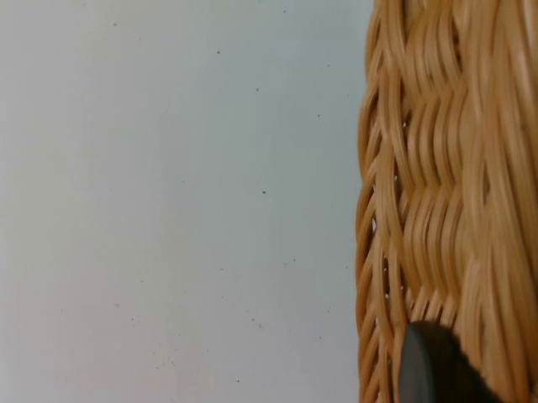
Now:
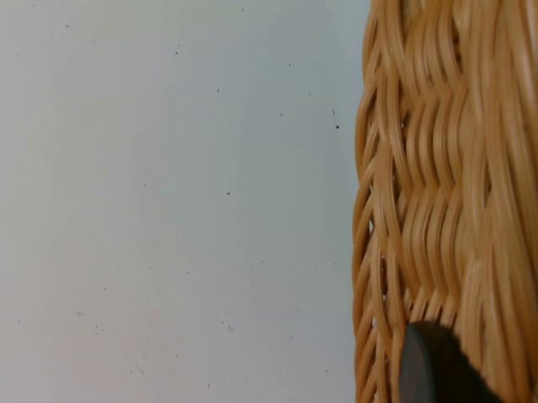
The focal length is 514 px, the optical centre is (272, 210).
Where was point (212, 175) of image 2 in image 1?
[245, 175]
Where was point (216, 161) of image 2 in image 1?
[250, 161]
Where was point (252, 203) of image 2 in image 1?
[283, 204]
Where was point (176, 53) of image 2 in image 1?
[214, 54]
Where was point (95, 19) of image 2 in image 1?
[138, 20]
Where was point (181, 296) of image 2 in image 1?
[211, 293]
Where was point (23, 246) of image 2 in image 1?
[64, 238]
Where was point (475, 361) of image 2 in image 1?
on the gripper
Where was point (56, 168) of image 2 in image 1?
[97, 163]
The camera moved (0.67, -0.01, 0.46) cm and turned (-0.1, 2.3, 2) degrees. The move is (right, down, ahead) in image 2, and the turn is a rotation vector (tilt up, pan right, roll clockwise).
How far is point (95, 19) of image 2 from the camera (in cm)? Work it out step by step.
Same point in image 1: (138, 20)
Lens distortion: small
Without the rotation = (138, 20) rotated by (0.1, -2.3, -2) degrees = (109, 22)
Shift in x = 109 - 95 = 14 px
Pixels from centre = 109 - 272 = -163 px
Depth = (focal length × move right - pixels from centre × move ahead) / shift = (514 × 0.67 - (-163) × 0.46) / 14 = (344.38 - (-74.98)) / 14 = 419.36 / 14 = 30.0 cm
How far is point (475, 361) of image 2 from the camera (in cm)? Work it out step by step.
Same point in image 1: it moves with the camera, so can't triangulate
Estimated depth ≈ 10.4 cm
